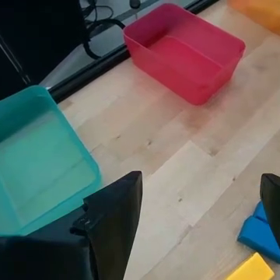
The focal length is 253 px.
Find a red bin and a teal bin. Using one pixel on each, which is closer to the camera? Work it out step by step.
Red bin: at (184, 50), depth ≈ 49.9 cm
Teal bin: at (25, 168), depth ≈ 36.4 cm
Compare the depths: 36.4 < 49.9
Answer: teal bin
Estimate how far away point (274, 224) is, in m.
0.093
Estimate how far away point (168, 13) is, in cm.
47.4
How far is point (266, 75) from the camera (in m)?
0.477
